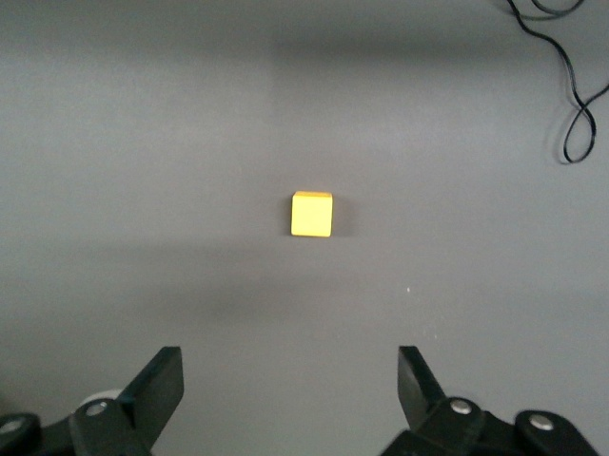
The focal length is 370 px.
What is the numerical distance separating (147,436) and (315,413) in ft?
1.70

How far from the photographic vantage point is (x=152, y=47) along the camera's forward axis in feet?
1.58

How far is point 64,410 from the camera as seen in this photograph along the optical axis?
0.60 meters

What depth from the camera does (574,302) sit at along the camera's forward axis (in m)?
0.54

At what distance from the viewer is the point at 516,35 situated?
1.531 ft

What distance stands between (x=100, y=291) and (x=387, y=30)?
55.2 cm

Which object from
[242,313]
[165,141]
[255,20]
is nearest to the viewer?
[255,20]

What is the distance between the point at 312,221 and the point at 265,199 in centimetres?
8.8

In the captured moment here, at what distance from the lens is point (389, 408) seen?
580 millimetres

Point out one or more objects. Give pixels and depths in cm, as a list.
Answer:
- block (311,214): 46.5 cm

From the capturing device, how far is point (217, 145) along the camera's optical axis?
50.6cm

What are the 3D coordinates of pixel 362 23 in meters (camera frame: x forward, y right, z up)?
(0.469, 0.071, 0.265)

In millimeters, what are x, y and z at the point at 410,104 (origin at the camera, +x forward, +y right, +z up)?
(487, 137, 167)

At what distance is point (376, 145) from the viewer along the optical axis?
49.9 cm

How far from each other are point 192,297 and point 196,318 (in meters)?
0.03

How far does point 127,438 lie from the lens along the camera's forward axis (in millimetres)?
85

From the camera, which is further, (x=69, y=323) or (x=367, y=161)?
(x=69, y=323)
